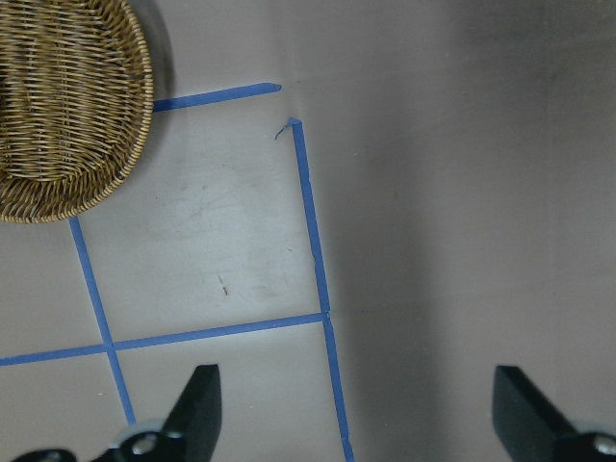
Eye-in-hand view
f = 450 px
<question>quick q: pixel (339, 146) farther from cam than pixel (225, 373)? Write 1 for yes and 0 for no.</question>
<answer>0</answer>
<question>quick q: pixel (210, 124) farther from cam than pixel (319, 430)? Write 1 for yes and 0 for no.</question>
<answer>0</answer>
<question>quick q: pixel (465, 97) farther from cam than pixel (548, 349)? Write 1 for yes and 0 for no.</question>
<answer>0</answer>
